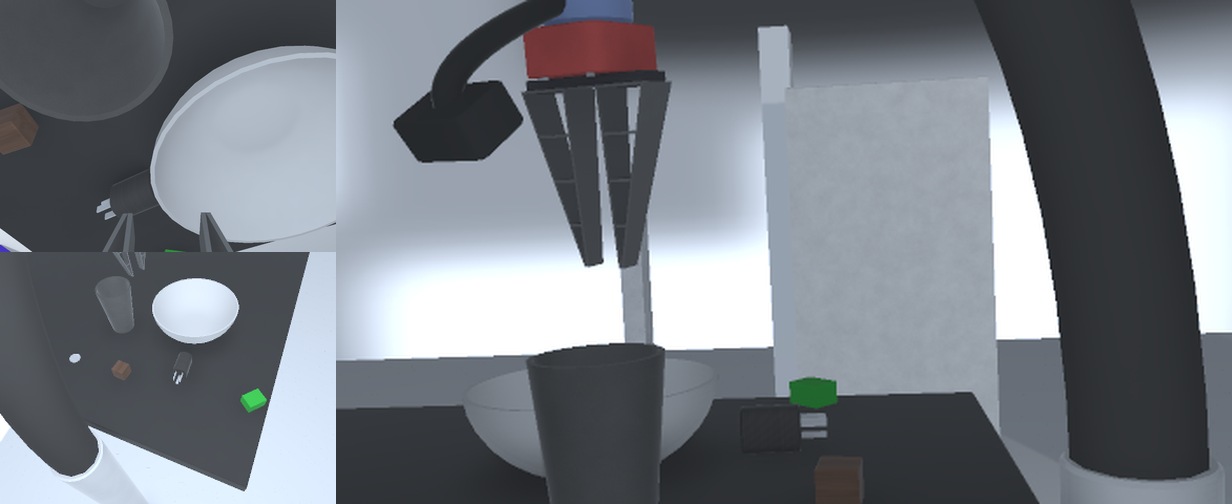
How far is the cup at [73, 45] away from the plug at [130, 196]?
A: 10.2 in
B: 6.2 in
C: 3.8 in
B
Where along the depth axis is the block at [11, 129], counting from the camera?
A: 6.4 in
B: 9.2 in
B
The block at [11, 129] to the bowl at [259, 146], how far?
A: 8.1 in
B: 14.4 in
A
